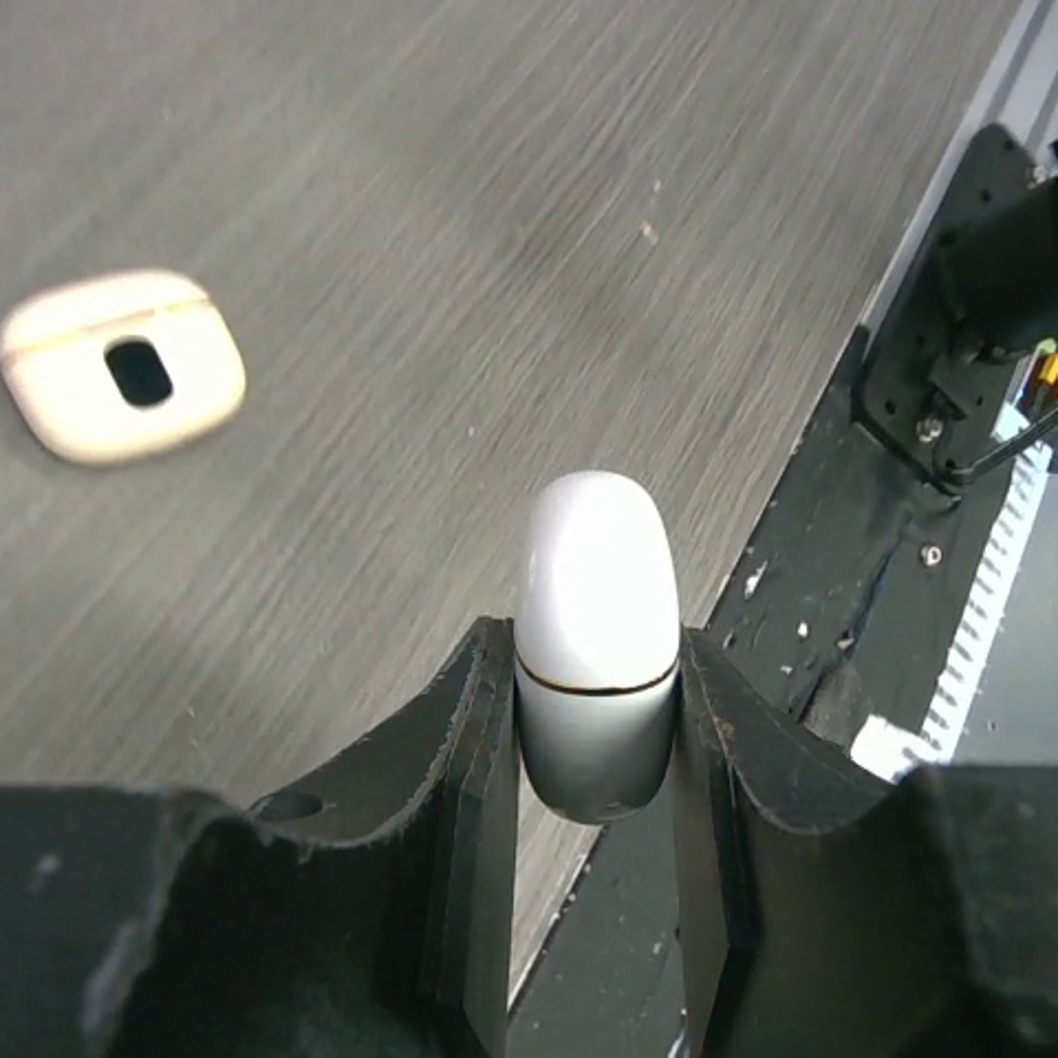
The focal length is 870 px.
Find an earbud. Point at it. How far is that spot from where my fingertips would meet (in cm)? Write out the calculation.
Where the fingertips would meet: at (595, 640), depth ≈ 14.9 cm
Earbud: at (600, 616), depth ≈ 11.3 cm
Ahead = object depth - fingertip depth = 11.3 - 14.9 = -3.6 cm
Right of the fingertips ≈ 0.1 cm
Down from the fingertips ≈ -0.8 cm
Distance = √(ahead² + right² + down²) = √((-3.6)² + 0.1² + (-0.8)²) = 3.7 cm
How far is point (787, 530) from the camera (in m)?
0.33
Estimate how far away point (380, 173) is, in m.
0.28
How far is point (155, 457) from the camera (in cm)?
23.3
